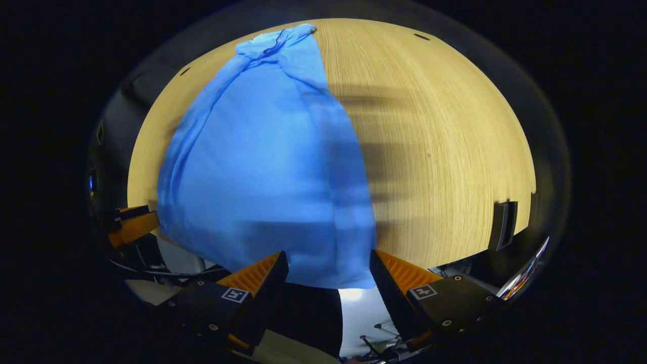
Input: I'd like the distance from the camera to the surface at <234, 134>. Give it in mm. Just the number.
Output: 167
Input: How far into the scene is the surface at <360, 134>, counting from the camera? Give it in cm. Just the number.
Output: 15.5
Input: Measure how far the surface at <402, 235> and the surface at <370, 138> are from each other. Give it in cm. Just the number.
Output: 11.4
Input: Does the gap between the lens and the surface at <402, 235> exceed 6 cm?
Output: yep
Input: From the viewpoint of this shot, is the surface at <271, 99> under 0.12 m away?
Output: nope
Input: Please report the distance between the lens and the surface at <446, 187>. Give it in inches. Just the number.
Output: 5.4
